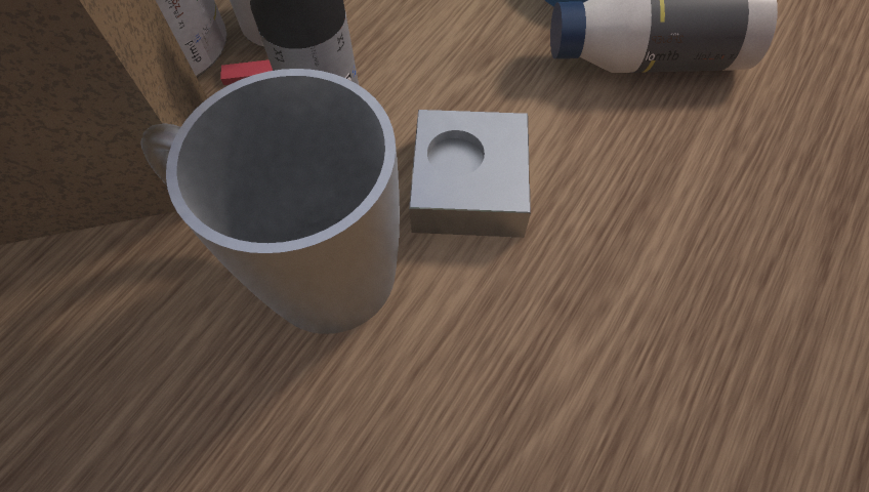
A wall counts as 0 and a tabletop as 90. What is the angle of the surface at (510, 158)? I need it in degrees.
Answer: 90
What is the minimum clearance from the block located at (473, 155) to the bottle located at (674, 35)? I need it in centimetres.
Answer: 4.9
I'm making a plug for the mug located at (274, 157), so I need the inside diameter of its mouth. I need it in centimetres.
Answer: 6.9
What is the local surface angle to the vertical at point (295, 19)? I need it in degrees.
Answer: 22
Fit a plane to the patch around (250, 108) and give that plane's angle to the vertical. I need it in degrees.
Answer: 1
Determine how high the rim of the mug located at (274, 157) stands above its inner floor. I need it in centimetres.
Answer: 9.1
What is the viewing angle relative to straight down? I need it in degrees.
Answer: 28
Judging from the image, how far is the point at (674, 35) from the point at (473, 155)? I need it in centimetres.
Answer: 12.6
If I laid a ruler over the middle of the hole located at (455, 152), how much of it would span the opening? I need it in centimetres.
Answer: 2.8
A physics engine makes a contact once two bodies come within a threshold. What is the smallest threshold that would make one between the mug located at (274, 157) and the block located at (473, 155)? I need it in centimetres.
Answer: 1.1
